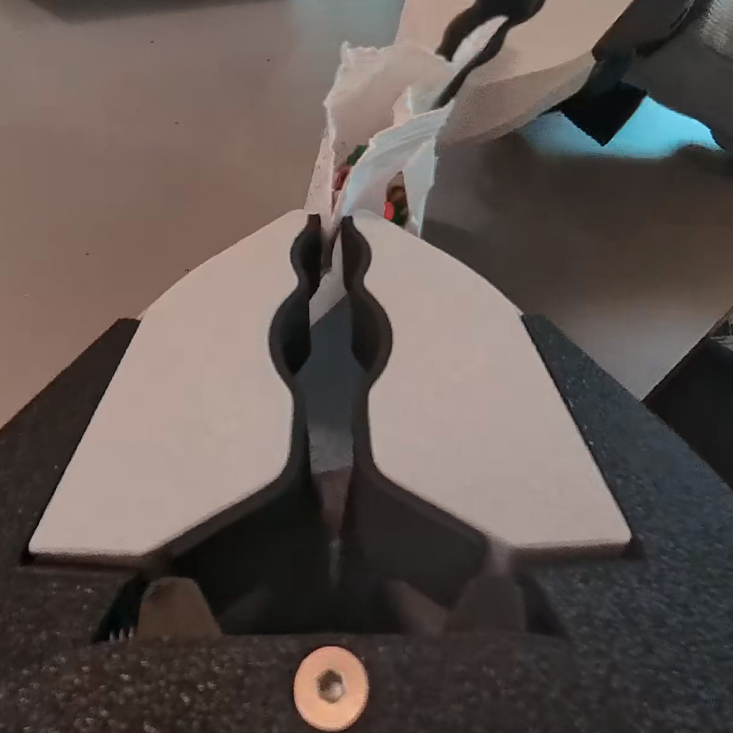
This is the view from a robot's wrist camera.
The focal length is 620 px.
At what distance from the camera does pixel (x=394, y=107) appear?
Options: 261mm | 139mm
139mm
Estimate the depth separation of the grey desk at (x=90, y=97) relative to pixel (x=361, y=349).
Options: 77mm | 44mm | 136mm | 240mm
136mm
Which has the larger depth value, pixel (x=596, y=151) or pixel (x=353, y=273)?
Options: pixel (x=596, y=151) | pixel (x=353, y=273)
pixel (x=596, y=151)
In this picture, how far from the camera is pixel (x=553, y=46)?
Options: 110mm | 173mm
173mm
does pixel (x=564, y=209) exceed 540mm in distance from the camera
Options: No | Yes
No
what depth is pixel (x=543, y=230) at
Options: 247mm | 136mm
247mm
